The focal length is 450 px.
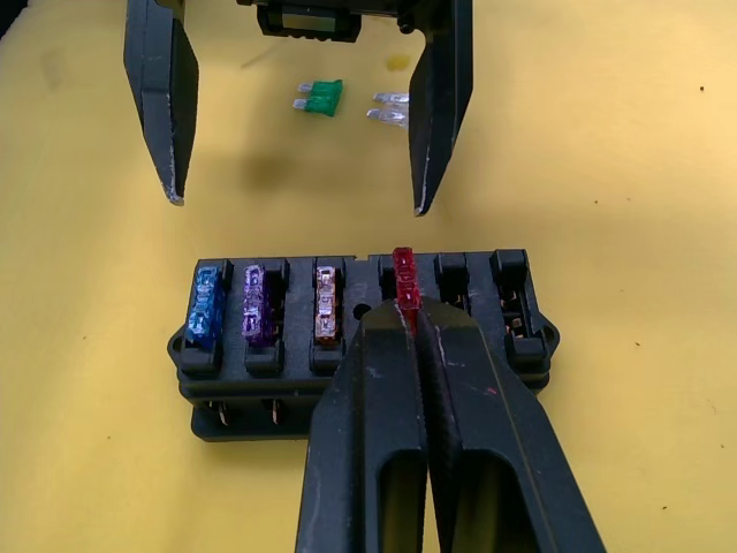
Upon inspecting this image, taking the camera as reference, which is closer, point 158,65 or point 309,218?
point 158,65

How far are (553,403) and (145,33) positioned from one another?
0.156 meters

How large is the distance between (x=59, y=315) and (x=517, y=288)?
0.138 m

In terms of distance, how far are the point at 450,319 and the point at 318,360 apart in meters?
0.036

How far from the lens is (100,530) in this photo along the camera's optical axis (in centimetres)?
11.1

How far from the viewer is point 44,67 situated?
0.627 ft

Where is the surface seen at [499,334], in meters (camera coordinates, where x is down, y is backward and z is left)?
(0.015, -0.112, -0.032)

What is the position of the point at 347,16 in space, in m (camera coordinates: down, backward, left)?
(-0.089, -0.153, 0.008)

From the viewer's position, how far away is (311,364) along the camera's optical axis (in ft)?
0.352

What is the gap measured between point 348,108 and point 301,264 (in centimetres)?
9.1

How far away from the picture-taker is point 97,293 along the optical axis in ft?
0.466

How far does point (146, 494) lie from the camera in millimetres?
116

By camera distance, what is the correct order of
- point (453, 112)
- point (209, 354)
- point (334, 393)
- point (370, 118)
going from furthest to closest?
point (370, 118)
point (453, 112)
point (209, 354)
point (334, 393)

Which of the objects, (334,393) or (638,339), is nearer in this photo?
(334,393)

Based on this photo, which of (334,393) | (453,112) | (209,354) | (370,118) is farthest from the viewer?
(370,118)

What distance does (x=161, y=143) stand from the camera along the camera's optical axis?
12.6cm

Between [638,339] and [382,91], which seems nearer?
[638,339]

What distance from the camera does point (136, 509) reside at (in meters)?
0.114

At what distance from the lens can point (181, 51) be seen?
0.421 ft

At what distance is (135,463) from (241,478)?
2.9 centimetres

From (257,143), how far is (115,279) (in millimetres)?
72

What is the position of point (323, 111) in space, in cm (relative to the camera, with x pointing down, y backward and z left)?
(-6.7, -18.2, 1.9)

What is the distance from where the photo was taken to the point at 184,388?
4.31 inches
